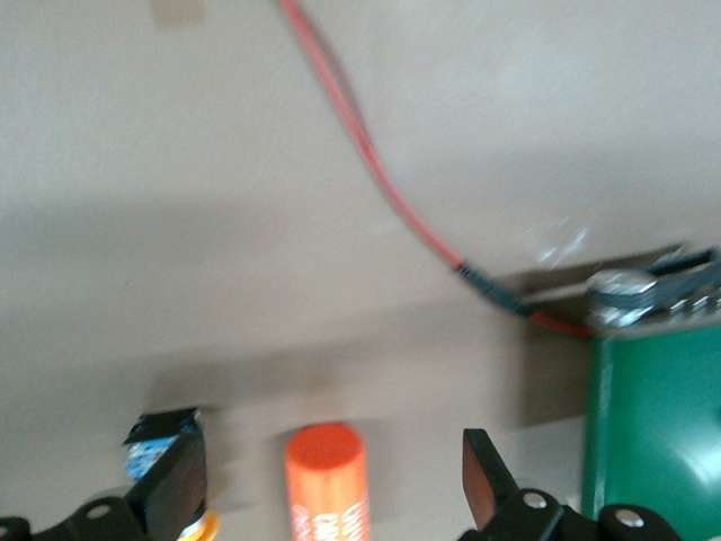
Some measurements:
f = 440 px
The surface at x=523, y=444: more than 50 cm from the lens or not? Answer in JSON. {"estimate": false}
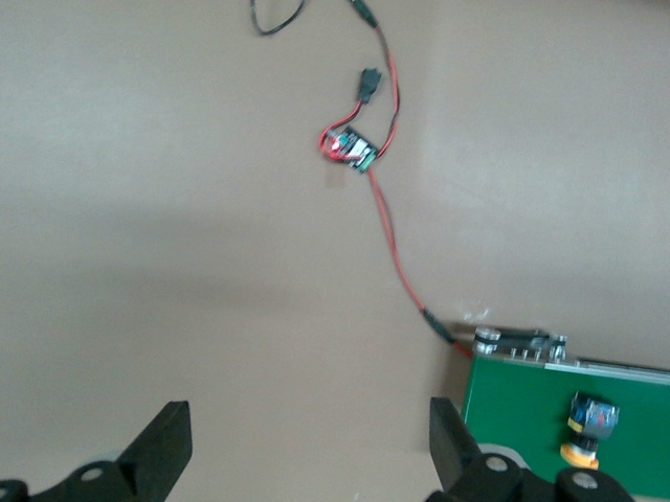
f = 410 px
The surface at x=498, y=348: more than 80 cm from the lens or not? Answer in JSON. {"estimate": false}
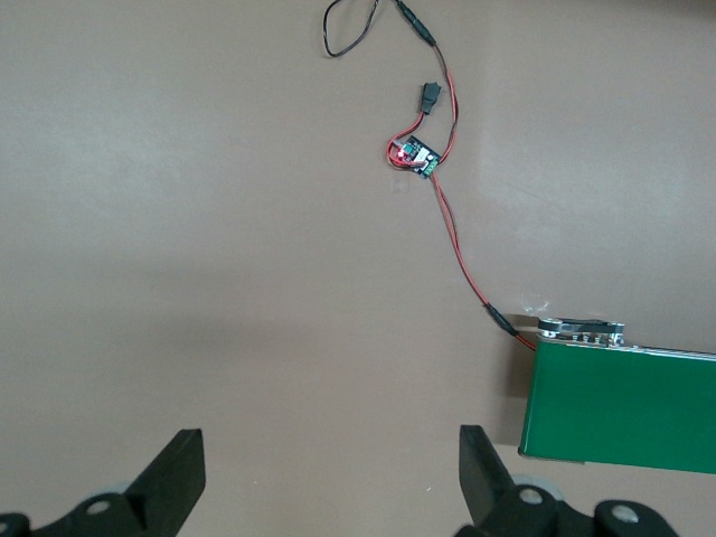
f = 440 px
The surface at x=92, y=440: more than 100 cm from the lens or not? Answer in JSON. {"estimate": false}
